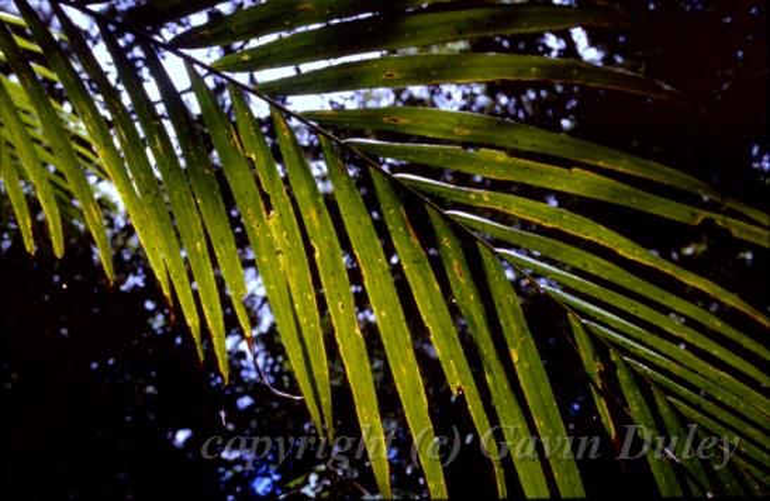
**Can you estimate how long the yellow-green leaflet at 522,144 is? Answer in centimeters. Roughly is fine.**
44 cm

